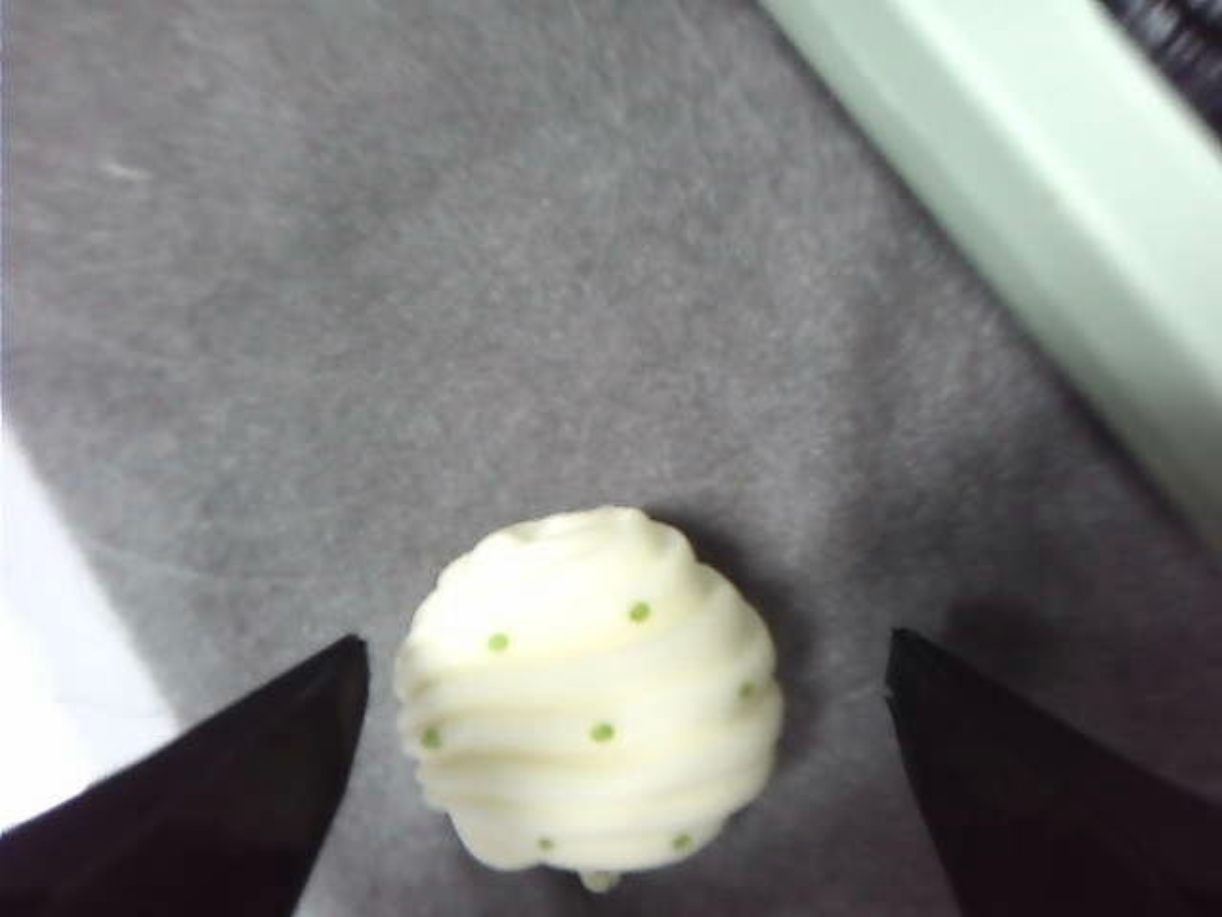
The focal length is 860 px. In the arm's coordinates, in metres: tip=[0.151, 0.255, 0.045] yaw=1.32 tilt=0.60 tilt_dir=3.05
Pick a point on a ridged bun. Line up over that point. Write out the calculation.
Ridged bun: pixel (590, 717)
Where the gripper would land: (633, 662)
Gap right in the image: about -0.004 m
Gap up in the image: about -0.007 m
Image right, in the arm's axes = (cos(yaw), sin(yaw)) = (cos(1.32), sin(1.32)) = (0.248, 0.969)
Image up, in the arm's axes = (-sin(yaw), cos(yaw)) = (-0.969, 0.248)
Move = gap right * image right + gap up * image up = -0.004 * (0.248, 0.969) + (-0.007) * (-0.969, 0.248) = (0.006, -0.006) m
Target = tip + move = (0.151, 0.255) + (0.006, -0.006) = (0.157, 0.249) m
Distance to move = sqrt(0.006^2 + (-0.006)^2) = 0.008 m
Lined up before the move (within 0.02 m)? 0.008 < 0.02, so yes
